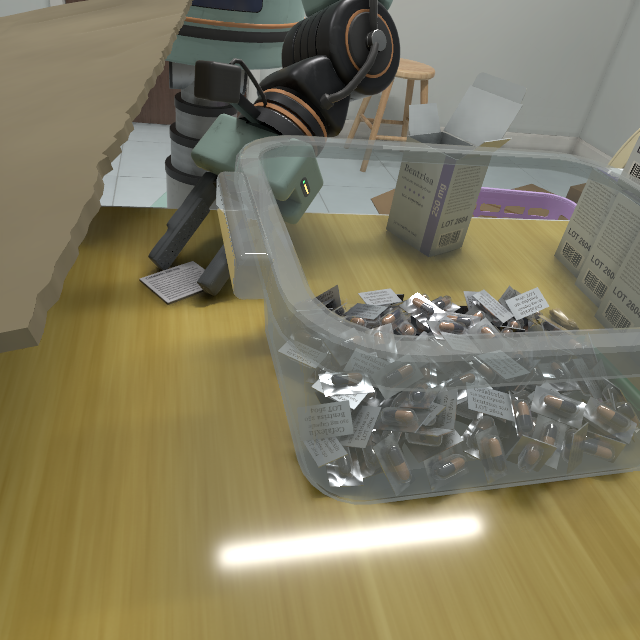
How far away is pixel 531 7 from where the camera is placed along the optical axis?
275.2 cm

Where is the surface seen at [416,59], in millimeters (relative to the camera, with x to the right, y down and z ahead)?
(486, -1312, 2785)

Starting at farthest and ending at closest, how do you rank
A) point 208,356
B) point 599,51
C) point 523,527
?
point 599,51 > point 208,356 > point 523,527

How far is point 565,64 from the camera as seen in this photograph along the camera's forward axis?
2969mm

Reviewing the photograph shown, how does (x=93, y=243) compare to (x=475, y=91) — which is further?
(x=475, y=91)

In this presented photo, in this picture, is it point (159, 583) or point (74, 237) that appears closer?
point (74, 237)

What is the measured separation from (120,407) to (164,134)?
2.581m

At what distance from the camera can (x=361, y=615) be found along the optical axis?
9.08 inches

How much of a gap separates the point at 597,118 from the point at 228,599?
11.557ft

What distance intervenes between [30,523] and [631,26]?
353.9 centimetres

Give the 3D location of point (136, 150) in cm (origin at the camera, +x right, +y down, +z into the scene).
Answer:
(-80.4, -74.2, 242.2)

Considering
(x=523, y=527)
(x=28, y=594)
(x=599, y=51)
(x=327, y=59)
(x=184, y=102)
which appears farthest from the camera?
(x=599, y=51)

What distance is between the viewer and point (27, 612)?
8.42 inches

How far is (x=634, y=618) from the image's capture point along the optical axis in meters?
0.246

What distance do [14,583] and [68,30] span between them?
0.345 m

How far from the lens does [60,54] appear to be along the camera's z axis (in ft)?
1.010

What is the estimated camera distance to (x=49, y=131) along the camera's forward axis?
18.4 cm

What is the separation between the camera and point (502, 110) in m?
0.467

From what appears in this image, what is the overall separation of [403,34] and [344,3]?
2.592 m

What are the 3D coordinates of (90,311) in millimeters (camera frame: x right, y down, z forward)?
(-152, -6, 367)

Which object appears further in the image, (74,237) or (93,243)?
(93,243)

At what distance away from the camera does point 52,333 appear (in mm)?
345

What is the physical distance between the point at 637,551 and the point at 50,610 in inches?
10.61
